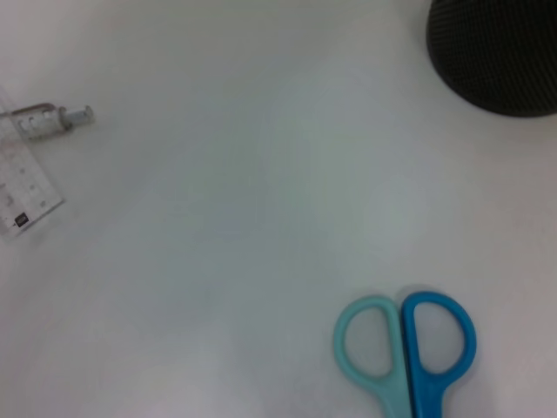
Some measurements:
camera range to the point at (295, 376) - 0.205 m.
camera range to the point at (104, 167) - 0.235 m.
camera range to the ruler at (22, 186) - 0.223 m.
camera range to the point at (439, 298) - 0.202 m.
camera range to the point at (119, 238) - 0.227 m.
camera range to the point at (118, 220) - 0.228 m.
